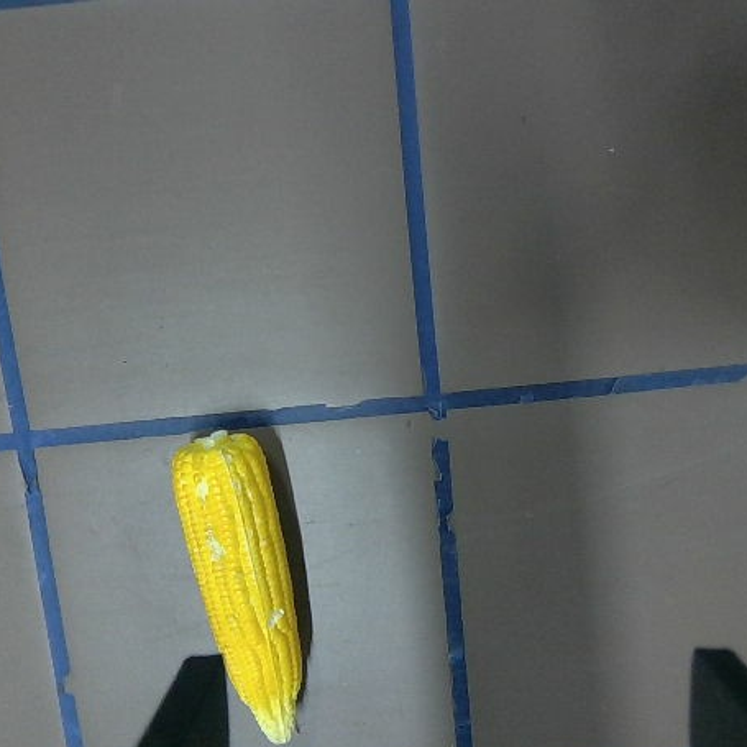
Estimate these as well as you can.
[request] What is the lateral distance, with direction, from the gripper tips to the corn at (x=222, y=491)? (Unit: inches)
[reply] left by 4.1
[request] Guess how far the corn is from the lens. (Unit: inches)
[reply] 15.7
